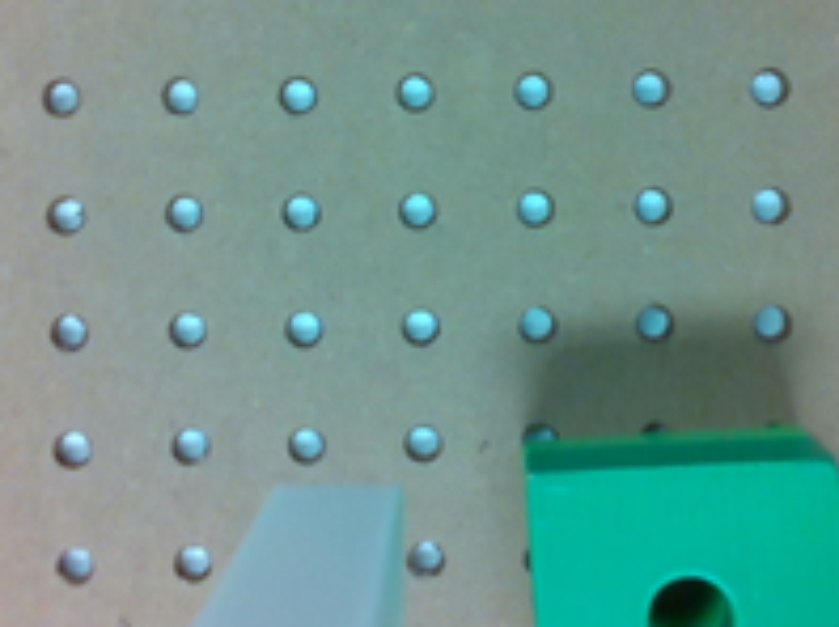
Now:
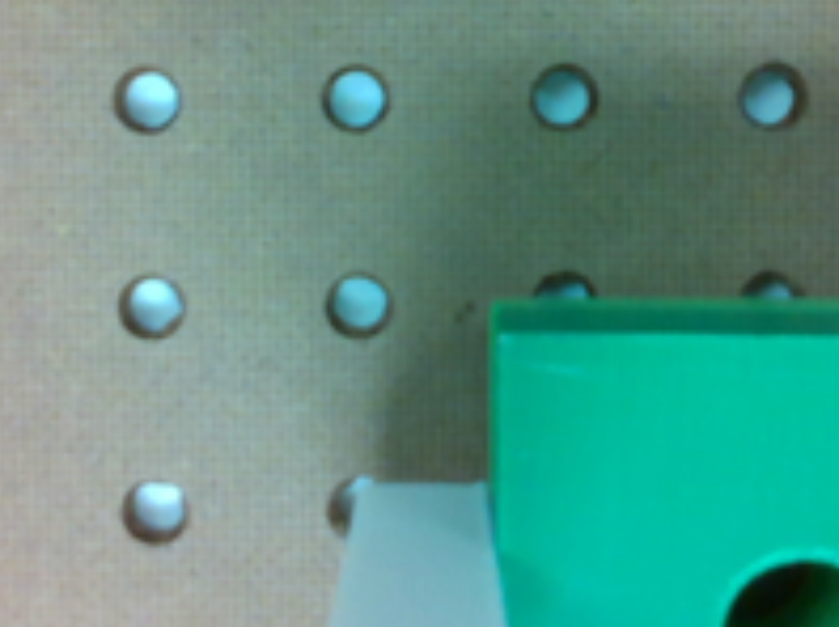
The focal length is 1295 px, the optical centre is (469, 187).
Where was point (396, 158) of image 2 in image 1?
[443, 360]
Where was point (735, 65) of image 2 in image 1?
[633, 306]
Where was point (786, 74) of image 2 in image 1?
[662, 310]
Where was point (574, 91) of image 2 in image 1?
[543, 320]
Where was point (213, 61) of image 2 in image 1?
[341, 307]
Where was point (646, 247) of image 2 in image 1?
[585, 409]
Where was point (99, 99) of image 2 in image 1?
[277, 330]
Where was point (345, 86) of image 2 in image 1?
[414, 319]
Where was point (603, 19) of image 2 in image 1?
[559, 281]
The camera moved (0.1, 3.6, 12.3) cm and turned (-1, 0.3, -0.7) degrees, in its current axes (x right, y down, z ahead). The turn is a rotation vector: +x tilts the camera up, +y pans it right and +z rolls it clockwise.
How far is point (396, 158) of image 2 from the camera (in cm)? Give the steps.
Same point in image 1: (443, 360)
Lens distortion: small
With the camera's turn undone = (443, 360) rotated by (1, -0.3, 0.7) degrees = (434, 337)
Parallax in y = 337 - 158 = 179 px
Pixels from centre = 337 - 187 = 150 px
Depth = (focal length * move down - pixels from centre * move ahead) / parallax = (1295 * 3.6 - 150 * 12.3) / 179 = (4662 - 1845) / 179 = 2817 / 179 = 15.7 cm
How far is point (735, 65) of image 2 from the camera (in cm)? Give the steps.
Same point in image 1: (633, 306)
Lens distortion: small
With the camera's turn undone = (633, 306) rotated by (1, -0.3, 0.7) degrees = (625, 285)
Parallax in y = 285 - 65 = 220 px
Pixels from centre = 285 - 187 = 98 px
Depth = (focal length * move down - pixels from centre * move ahead) / parallax = (1295 * 3.6 - 98 * 12.3) / 220 = (4662 - 1205.4) / 220 = 3456.6 / 220 = 15.7 cm
